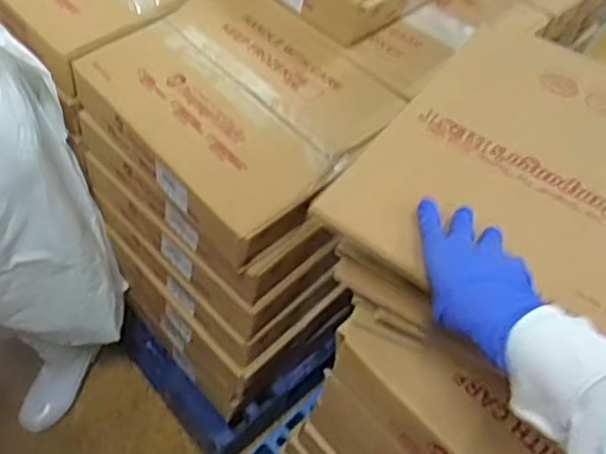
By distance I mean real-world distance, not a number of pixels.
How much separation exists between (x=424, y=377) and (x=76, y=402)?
948 millimetres

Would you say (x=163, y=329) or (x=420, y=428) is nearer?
(x=420, y=428)

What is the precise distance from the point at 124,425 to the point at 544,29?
1136 mm

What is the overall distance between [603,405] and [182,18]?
0.80 metres

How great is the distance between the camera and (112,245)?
1.16 meters

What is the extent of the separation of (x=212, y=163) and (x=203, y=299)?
0.896 ft

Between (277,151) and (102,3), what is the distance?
1.380 ft

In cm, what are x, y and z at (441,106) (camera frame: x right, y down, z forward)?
(18.9, -17.1, 92.0)

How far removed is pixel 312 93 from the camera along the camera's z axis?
92.2cm

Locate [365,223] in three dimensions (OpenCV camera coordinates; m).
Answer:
(0.054, -0.005, 0.608)

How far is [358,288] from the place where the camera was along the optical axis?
0.67m

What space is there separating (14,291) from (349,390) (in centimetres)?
58.7

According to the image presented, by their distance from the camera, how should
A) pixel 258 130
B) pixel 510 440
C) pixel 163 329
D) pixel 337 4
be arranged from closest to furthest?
pixel 510 440 < pixel 258 130 < pixel 337 4 < pixel 163 329

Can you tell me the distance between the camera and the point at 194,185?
2.613 ft

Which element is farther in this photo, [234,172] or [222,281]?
[222,281]

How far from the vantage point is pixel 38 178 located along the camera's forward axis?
0.91 m

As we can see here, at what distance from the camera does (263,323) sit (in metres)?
0.96

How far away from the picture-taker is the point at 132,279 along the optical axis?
1218 millimetres

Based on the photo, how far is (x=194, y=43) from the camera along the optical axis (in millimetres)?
950

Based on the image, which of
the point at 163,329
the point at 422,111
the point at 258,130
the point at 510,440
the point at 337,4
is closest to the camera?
the point at 510,440

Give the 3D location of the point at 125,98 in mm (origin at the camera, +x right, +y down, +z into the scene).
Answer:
(-253, -183, 868)

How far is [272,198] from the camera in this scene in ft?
2.62

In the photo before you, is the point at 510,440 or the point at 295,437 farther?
the point at 295,437
